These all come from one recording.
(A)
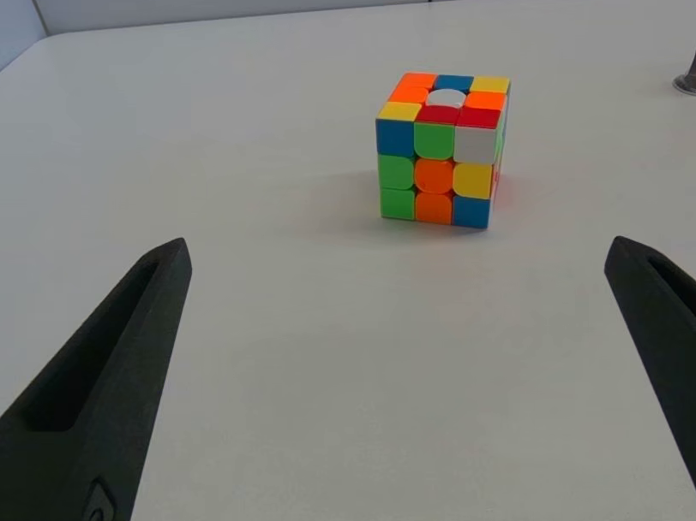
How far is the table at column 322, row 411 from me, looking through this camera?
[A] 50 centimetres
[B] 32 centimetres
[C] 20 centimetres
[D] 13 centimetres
C
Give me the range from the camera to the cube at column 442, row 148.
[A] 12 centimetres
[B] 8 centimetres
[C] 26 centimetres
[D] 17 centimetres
C
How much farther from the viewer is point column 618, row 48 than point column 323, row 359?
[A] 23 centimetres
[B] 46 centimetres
A
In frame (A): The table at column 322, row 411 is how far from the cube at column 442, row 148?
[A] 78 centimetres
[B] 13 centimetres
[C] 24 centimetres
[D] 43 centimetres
B
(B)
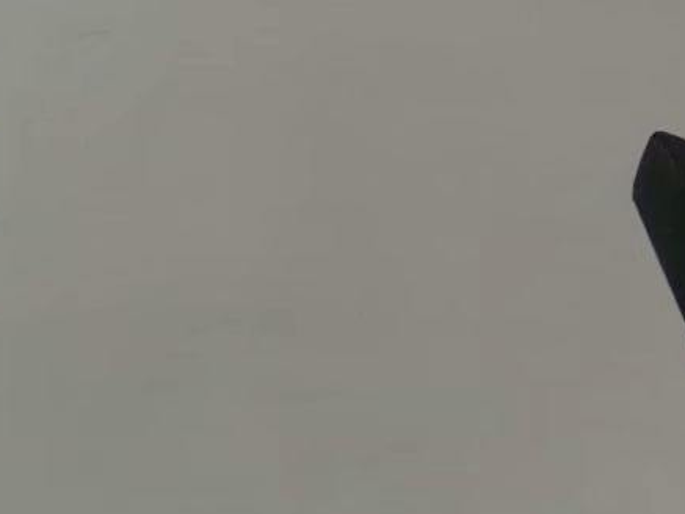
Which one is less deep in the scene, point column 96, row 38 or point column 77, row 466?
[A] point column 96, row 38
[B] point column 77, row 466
B
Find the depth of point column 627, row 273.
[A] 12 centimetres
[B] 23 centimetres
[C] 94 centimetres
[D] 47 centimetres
B
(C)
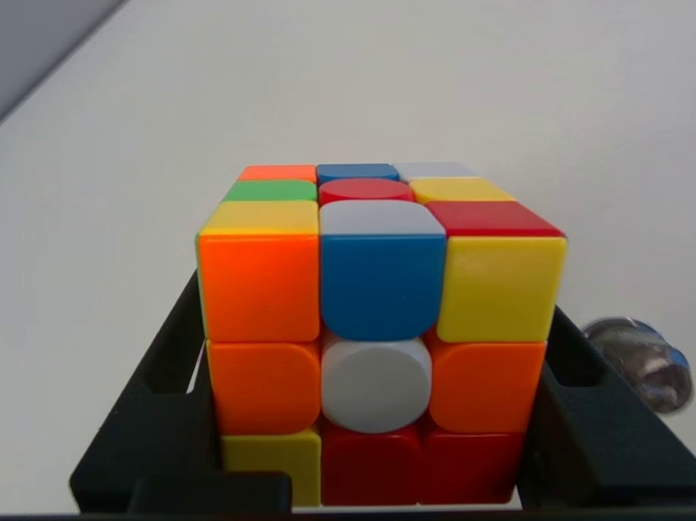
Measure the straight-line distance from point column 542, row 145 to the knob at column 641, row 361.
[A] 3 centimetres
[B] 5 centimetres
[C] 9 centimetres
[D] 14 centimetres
C
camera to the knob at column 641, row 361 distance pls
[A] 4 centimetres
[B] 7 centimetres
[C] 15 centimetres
C
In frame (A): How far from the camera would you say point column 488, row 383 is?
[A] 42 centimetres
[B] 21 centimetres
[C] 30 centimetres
B
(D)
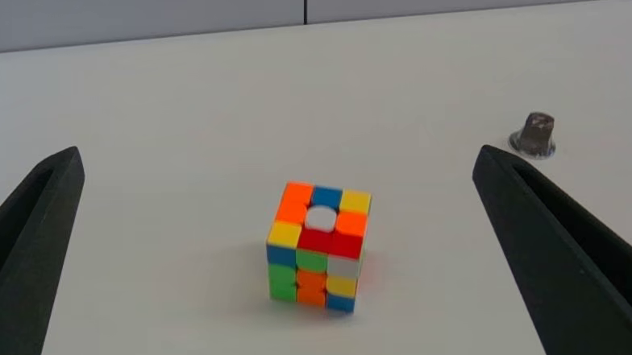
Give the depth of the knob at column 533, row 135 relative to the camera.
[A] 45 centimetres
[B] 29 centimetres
A
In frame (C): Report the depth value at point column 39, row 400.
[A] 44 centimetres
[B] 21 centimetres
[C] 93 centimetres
B
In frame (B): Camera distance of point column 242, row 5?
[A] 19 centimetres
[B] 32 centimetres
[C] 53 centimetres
B
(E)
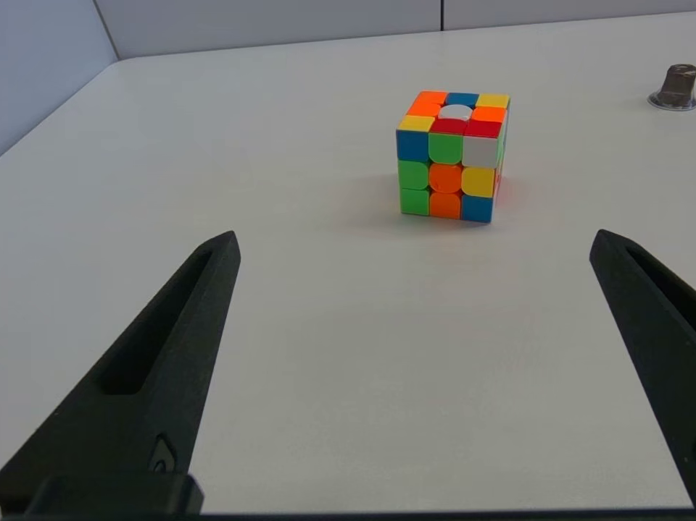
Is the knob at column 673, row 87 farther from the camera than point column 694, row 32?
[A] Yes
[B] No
B
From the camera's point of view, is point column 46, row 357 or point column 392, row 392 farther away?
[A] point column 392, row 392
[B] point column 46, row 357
B
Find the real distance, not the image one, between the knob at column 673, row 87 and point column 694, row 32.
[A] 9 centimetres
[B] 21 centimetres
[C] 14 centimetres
B
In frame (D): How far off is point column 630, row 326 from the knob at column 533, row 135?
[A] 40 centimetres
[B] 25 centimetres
A
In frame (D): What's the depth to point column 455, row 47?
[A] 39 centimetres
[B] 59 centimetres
B
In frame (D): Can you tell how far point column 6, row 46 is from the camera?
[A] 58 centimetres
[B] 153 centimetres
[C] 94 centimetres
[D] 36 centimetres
A
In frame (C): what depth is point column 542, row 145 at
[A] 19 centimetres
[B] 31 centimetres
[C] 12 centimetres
A
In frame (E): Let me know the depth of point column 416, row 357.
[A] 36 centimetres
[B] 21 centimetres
B
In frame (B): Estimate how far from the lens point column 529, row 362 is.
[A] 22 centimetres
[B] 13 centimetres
A
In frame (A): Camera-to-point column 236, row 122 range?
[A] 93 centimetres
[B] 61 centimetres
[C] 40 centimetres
C
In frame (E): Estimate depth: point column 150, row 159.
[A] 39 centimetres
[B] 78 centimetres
A
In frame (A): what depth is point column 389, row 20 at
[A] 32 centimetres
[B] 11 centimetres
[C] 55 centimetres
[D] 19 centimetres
C
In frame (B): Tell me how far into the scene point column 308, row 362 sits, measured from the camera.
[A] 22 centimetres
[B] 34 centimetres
A
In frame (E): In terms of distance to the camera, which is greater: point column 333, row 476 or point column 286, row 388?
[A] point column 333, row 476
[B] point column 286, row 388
B
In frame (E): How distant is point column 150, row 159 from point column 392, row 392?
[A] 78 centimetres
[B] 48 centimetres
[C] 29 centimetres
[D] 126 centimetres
C
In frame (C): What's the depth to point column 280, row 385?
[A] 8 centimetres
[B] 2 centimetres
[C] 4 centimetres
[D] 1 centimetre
A
